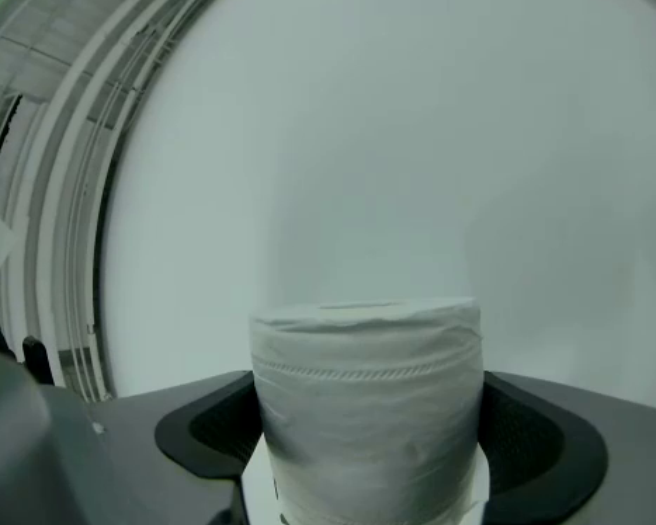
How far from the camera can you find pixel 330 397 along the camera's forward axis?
0.223 ft

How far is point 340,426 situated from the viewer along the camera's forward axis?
6.6 centimetres

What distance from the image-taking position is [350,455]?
6.3 cm

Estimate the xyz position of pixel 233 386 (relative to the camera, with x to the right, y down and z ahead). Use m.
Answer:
(-0.041, 0.051, 0.081)

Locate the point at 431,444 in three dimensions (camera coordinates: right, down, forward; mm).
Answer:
(36, 70, 59)

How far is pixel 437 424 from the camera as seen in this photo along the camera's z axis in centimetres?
6.0

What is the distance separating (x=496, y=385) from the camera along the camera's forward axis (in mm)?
61

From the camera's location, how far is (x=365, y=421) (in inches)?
2.48

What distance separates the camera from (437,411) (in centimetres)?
6.1

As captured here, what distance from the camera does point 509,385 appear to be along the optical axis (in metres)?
0.058

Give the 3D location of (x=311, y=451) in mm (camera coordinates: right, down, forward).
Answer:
(-10, 75, 69)

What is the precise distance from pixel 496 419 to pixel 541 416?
0.086 feet

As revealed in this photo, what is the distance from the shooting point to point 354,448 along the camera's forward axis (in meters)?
0.063

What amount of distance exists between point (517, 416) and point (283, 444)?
9.5 cm
